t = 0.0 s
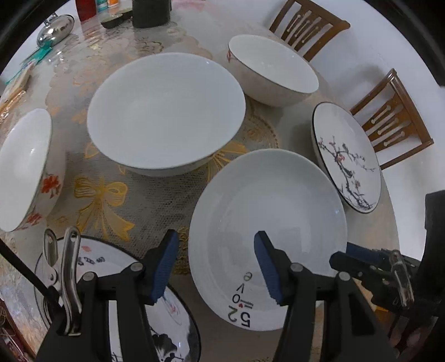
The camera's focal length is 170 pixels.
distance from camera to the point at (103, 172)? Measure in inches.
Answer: 5.9 inches
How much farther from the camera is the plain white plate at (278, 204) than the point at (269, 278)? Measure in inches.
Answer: 3.4 inches
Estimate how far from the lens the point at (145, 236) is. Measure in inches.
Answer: 5.7 inches
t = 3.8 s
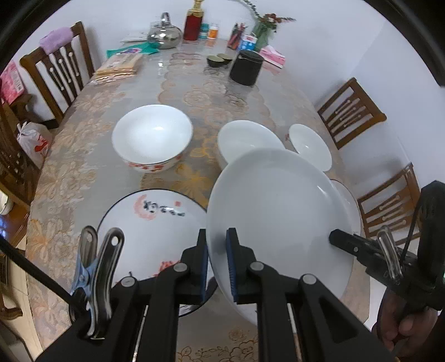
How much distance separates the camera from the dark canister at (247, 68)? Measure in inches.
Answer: 16.1 inches
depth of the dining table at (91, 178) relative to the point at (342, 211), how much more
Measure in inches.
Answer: 3.4 inches
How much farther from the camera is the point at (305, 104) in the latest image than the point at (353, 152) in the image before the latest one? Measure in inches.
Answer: 12.4 inches
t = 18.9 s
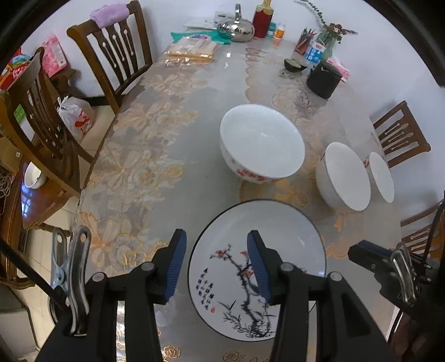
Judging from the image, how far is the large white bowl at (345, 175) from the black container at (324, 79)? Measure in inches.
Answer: 12.4 inches
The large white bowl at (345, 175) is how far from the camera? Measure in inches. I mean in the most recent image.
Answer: 10.0 inches
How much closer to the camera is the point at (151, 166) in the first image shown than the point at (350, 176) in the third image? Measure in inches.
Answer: 6.1 inches
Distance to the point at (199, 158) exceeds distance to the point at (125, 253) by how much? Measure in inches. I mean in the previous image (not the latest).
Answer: 4.1 inches
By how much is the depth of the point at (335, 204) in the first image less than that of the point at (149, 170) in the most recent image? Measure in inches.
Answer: 3.5 inches
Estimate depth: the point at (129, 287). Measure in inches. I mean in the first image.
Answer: 2.4 inches
